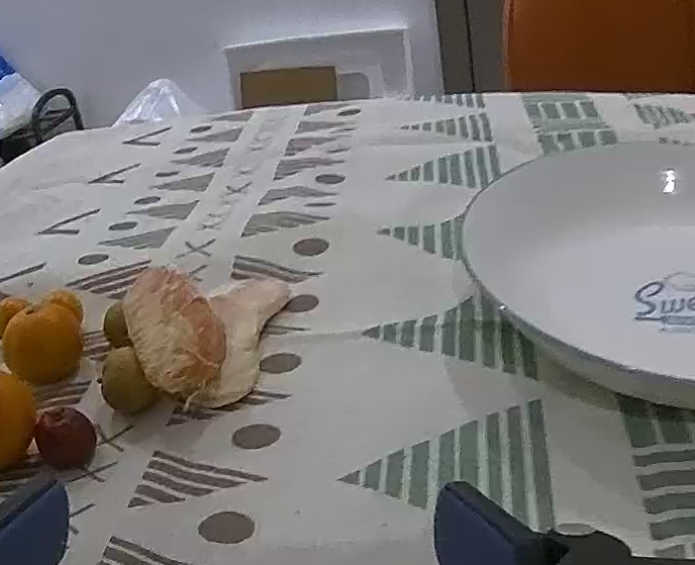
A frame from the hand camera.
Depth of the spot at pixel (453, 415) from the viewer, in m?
about 0.276 m
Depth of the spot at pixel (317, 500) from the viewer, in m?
about 0.249 m
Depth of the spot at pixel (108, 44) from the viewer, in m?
about 1.873 m
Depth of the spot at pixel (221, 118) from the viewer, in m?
about 0.635 m
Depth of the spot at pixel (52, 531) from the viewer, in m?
about 0.119 m
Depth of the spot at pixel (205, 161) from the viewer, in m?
about 0.551 m
